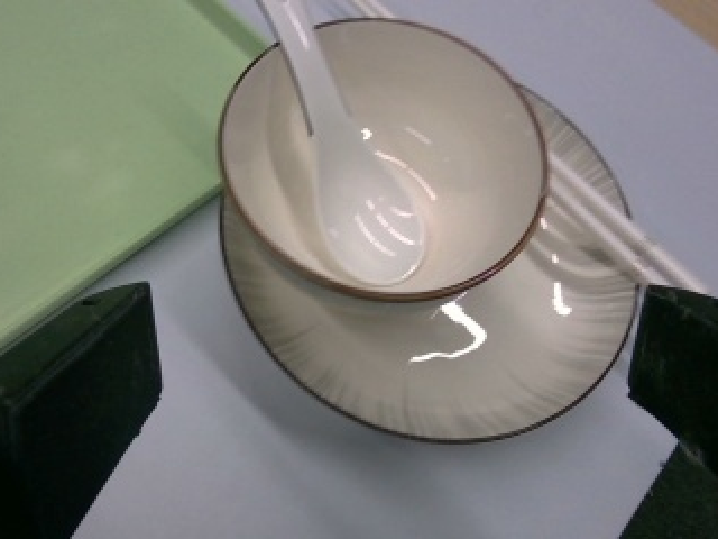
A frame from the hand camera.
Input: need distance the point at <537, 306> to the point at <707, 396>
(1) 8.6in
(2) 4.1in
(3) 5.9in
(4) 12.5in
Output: (3)
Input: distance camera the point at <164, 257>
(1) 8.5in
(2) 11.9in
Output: (1)
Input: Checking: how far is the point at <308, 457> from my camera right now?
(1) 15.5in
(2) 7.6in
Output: (2)
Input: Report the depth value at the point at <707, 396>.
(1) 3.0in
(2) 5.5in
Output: (1)
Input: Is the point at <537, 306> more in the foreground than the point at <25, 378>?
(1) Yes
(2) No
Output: (2)
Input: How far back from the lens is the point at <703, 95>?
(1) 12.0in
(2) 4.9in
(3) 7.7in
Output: (1)
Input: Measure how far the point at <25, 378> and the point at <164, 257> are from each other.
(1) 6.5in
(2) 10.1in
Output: (1)
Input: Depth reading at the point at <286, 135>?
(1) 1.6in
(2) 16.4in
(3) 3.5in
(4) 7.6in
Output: (4)
